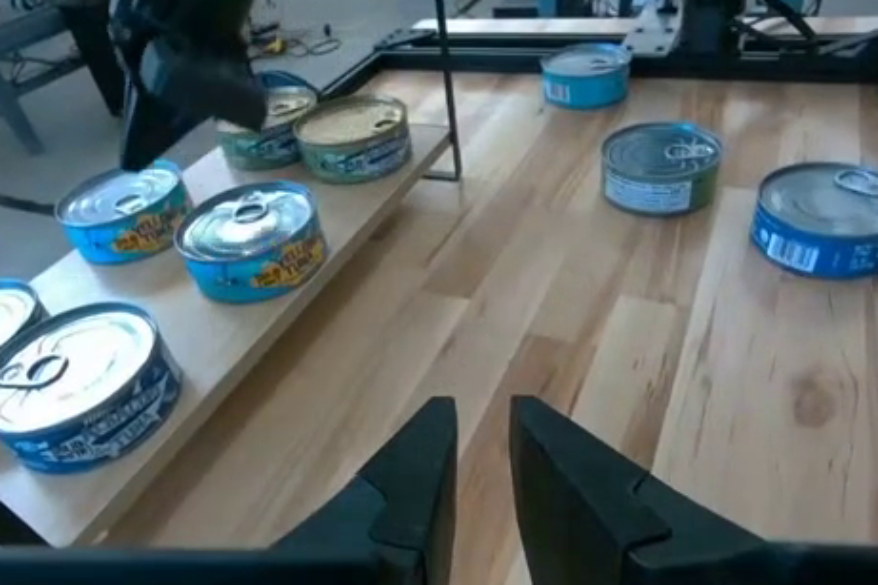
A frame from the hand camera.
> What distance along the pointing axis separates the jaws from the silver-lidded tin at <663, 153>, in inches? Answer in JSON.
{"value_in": 14.4}
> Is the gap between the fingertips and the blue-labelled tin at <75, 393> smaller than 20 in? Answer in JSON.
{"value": true}
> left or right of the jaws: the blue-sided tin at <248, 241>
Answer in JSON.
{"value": "left"}
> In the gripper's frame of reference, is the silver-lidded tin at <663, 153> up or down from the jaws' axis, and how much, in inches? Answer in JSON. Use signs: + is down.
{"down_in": -0.7}
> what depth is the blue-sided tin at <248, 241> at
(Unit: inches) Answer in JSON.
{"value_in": 13.8}
